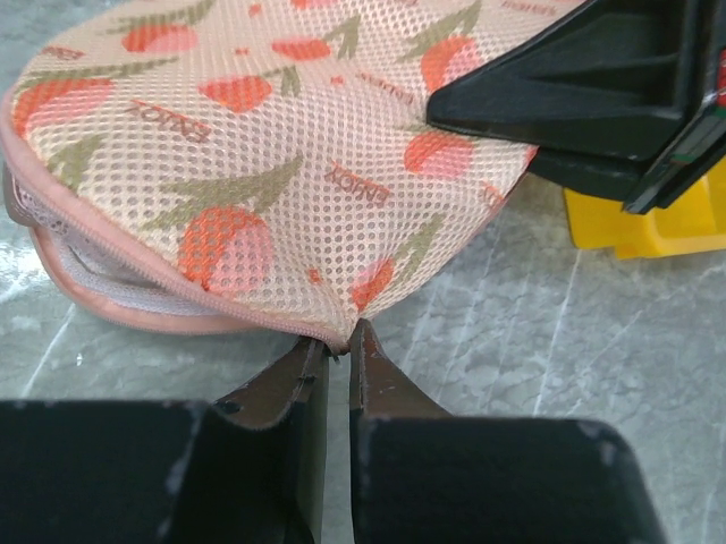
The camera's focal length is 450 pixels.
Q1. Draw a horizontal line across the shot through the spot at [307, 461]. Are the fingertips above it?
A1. Yes.

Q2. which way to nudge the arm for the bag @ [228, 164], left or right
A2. Left!

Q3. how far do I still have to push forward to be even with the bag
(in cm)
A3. 1.7 cm along the approach axis.

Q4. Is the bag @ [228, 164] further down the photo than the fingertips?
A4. No.

